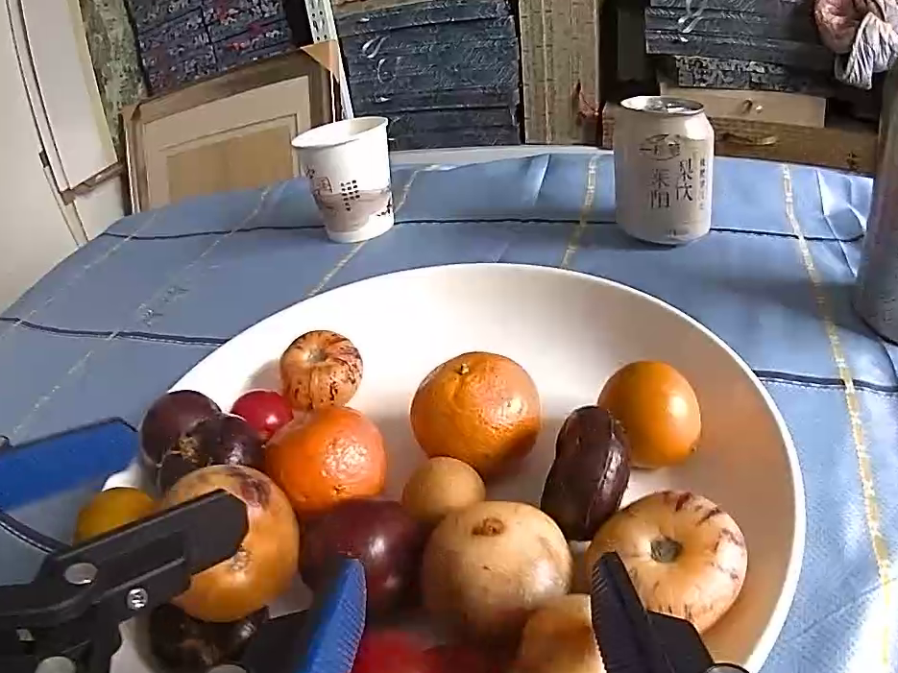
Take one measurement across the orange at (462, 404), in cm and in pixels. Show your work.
True span ≈ 4.5 cm
Edges: (418, 387), (537, 434)
Span in pixels = sqrt((537 - 418)^2 + (434 - 387)^2) = 128 px
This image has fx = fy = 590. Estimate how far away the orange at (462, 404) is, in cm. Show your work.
Distance from the camera = focal length * true span / span in pixels = 590 * 4.5 / 128 = 20.7 cm
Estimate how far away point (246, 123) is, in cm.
116.4
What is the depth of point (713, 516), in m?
0.155
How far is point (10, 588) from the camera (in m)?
0.083
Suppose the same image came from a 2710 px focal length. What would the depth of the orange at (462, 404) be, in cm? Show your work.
Distance from the camera = focal length * true span / span in pixels = 2710 * 4.5 / 128 = 95.3 cm
